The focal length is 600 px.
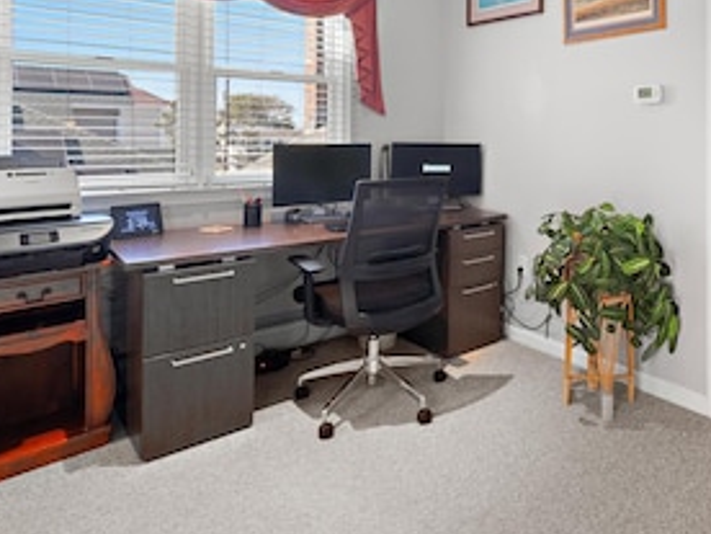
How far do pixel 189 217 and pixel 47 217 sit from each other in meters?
0.75

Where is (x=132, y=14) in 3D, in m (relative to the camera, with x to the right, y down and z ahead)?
(-1.01, -1.25, 3.09)

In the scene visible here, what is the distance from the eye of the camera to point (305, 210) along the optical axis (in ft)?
11.7

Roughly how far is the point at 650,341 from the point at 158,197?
2490 mm

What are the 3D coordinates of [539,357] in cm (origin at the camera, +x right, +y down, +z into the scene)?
(104, 48, 325)

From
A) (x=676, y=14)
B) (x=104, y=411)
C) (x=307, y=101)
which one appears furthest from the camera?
(x=307, y=101)

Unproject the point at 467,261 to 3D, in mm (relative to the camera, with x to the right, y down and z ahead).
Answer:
(657, -44, 3330)

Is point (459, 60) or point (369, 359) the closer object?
point (369, 359)

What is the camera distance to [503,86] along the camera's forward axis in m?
3.36

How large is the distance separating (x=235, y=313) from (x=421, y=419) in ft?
2.91

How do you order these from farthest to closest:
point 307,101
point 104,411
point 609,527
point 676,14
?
point 307,101, point 104,411, point 676,14, point 609,527

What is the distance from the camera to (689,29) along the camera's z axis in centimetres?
222

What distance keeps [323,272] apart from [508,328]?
51.4 inches

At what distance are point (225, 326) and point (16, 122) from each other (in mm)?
1270

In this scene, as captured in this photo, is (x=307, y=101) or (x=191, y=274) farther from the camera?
(x=307, y=101)

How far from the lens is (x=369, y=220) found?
2.52 metres

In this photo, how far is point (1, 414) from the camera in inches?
122

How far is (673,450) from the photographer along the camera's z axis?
2.25 meters

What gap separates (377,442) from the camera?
262 centimetres

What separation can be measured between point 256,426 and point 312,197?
1.12 metres

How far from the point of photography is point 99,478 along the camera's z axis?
2.65 meters

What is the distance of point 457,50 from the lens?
368cm

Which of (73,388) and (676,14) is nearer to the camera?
(676,14)
